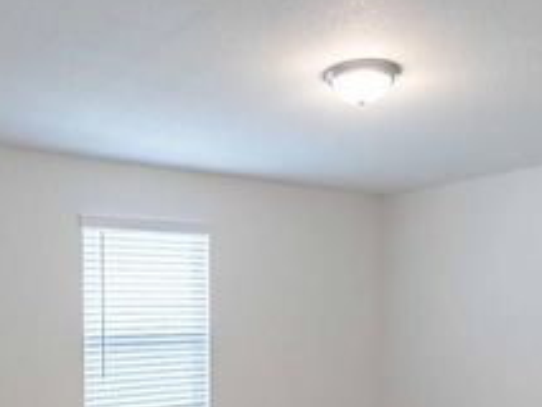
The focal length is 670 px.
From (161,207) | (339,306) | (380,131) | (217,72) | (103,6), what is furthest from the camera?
(339,306)

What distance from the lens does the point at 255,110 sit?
10.4 ft

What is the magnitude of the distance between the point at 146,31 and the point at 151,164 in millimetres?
1990

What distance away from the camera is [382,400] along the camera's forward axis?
5.29m

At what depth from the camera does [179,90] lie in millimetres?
2845

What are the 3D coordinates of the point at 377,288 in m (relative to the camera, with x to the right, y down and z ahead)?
(0.85, 0.72, 5.45)

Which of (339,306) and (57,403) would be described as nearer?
(57,403)

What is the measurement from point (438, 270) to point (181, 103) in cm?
277

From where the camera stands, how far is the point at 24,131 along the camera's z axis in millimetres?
3387

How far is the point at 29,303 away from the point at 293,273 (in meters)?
2.00

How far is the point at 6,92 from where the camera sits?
2813 millimetres

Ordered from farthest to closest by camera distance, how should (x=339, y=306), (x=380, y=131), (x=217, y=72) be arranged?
(x=339, y=306), (x=380, y=131), (x=217, y=72)

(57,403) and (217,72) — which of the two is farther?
(57,403)

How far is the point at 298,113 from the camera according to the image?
10.5 ft

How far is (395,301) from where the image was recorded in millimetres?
5320

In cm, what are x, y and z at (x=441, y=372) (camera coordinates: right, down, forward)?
(125, 128, 489)

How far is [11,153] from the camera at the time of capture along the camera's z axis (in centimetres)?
370

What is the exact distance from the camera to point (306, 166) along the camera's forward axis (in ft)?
14.4

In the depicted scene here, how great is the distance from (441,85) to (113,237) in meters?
2.15

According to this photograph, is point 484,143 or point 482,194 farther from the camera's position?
point 482,194

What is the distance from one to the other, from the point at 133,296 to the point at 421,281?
7.42 ft

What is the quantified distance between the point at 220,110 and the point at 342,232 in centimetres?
236

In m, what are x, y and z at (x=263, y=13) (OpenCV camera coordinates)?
(-0.03, -0.56, 2.16)
